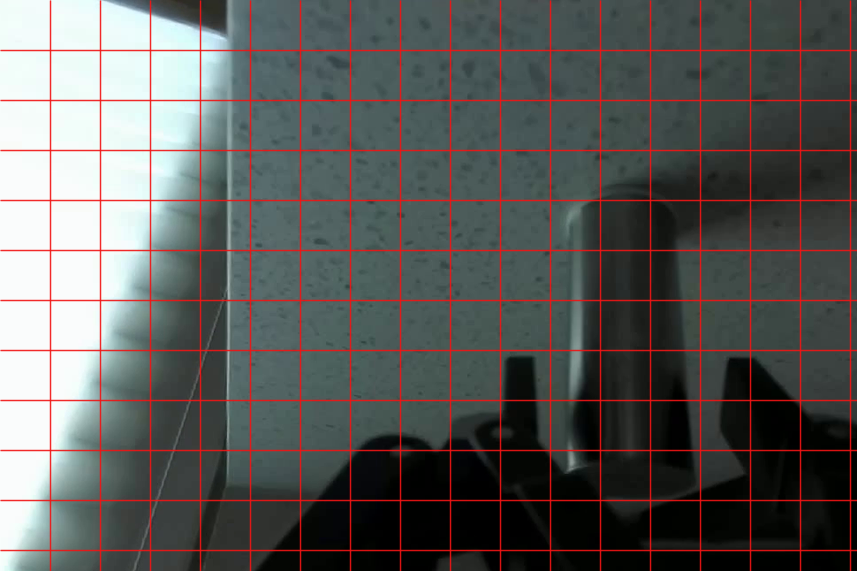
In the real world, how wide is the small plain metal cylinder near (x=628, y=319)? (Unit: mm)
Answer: 29 millimetres.
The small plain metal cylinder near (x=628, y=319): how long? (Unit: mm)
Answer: 84 millimetres.
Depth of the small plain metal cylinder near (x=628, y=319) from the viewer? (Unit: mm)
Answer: 164 millimetres.
